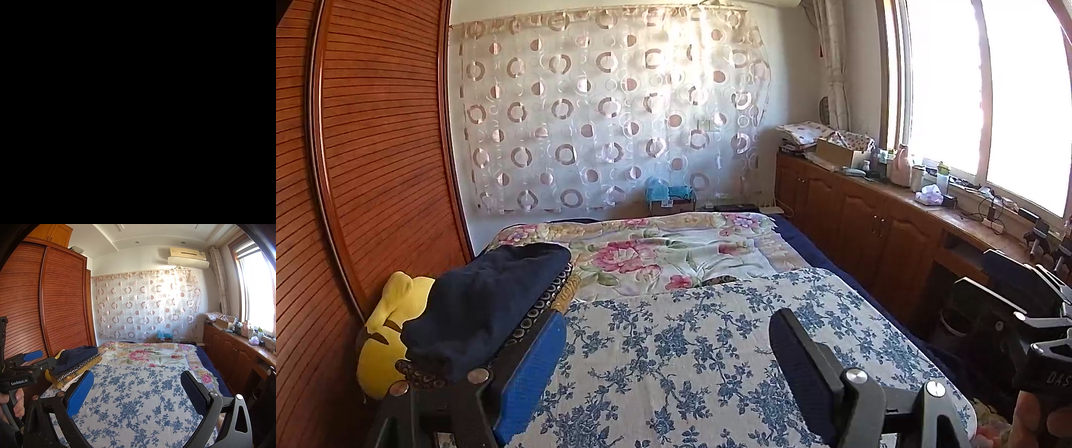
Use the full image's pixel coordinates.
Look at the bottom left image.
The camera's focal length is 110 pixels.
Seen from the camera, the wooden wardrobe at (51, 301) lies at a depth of 30.5 in.
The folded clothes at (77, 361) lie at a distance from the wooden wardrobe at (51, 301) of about 31.0 in.
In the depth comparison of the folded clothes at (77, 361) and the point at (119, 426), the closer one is the point at (119, 426).
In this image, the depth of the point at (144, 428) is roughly 8.2 in.
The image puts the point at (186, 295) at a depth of 70.4 in.
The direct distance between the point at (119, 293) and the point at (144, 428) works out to 89.3 in.
